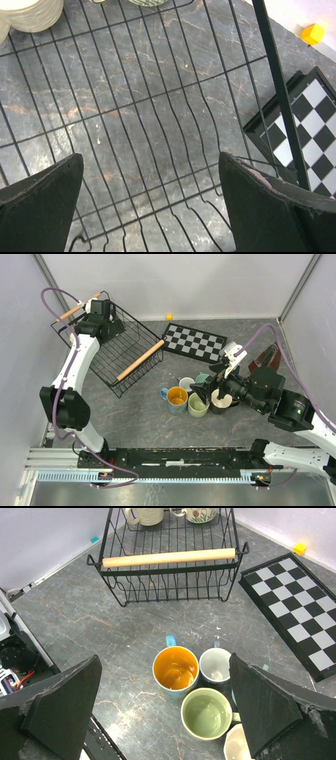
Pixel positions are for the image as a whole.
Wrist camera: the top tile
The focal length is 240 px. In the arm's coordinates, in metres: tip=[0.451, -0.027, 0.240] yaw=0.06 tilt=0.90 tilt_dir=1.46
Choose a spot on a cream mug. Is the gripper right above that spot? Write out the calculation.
Cream mug: at (11, 12)
Going straight down, the gripper lands at: (122, 140)
Gap right in the image ≈ -0.120 m
Gap up in the image ≈ 0.140 m
Image right, in the arm's axes = (cos(yaw), sin(yaw)) = (cos(0.06), sin(0.06)) = (0.998, 0.060)
Image up, in the arm's axes = (-sin(yaw), cos(yaw)) = (-0.060, 0.998)
Move = gap right × image right + gap up × image up = -0.120 × (0.998, 0.060) + 0.140 × (-0.060, 0.998) = (-0.128, 0.133) m
New position = tip + move = (0.451, -0.027) + (-0.128, 0.133) = (0.323, 0.106) m
Length of the move = √((-0.128)² + 0.133²) = 0.185 m
Lined up (within 0.02 m)? 0.185 ≥ 0.02, so no
